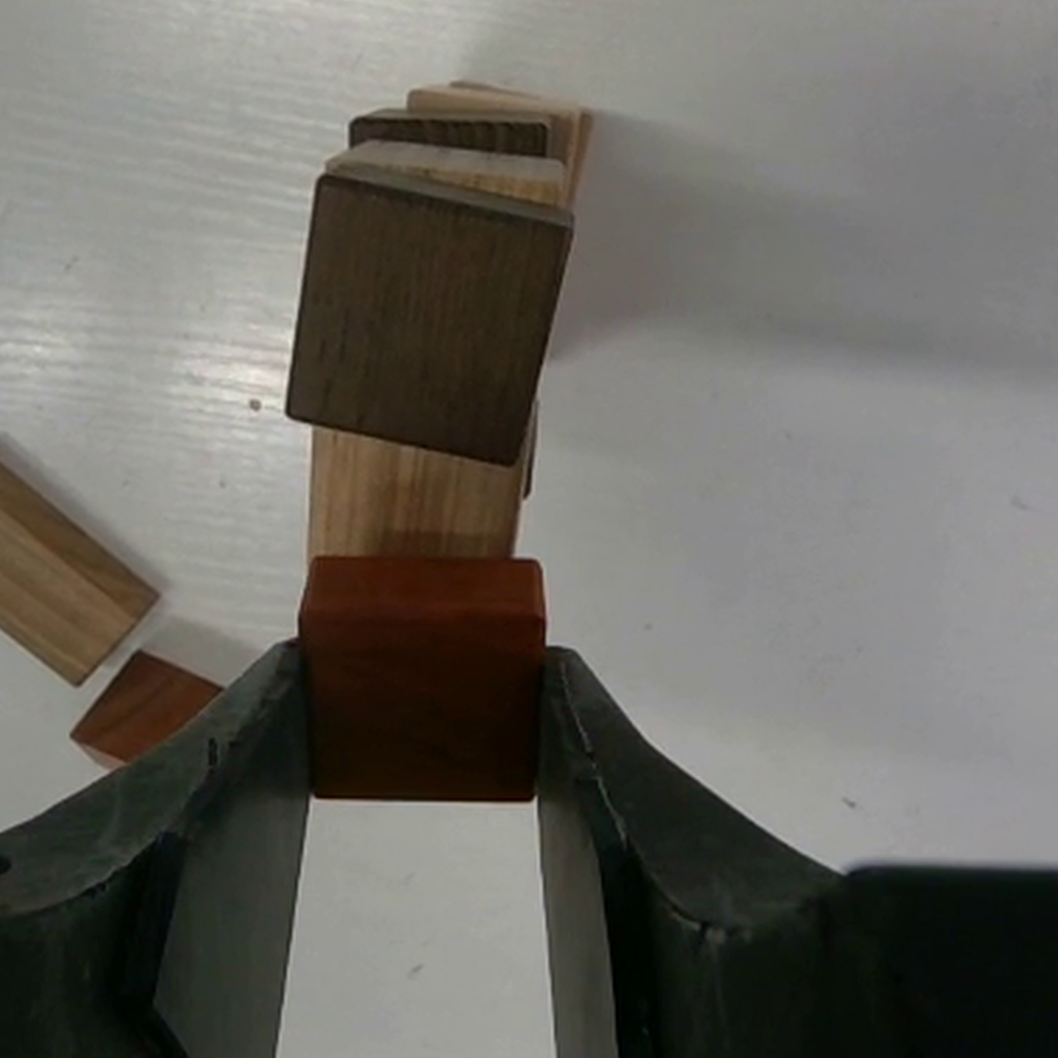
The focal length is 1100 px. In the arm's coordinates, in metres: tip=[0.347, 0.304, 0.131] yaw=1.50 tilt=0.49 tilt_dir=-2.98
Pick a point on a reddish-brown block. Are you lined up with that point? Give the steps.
Reddish-brown block: pixel (427, 647)
Where the gripper would land: (426, 673)
Gap right in the image ≈ 0.001 m
Gap up in the image ≈ 0.009 m
Image right, in the arm's axes = (cos(yaw), sin(yaw)) = (cos(1.50), sin(1.50)) = (0.071, 0.997)
Image up, in the arm's axes = (-sin(yaw), cos(yaw)) = (-0.997, 0.071)
Move = gap right × image right + gap up × image up = 0.001 × (0.071, 0.997) + 0.009 × (-0.997, 0.071) = (-0.009, 0.002) m
Target = tip + move = (0.347, 0.304) + (-0.009, 0.002) = (0.338, 0.306) m
Distance to move = √((-0.009)² + 0.002²) = 0.009 m
Lined up (within 0.02 m)? 0.009 < 0.02, so yes
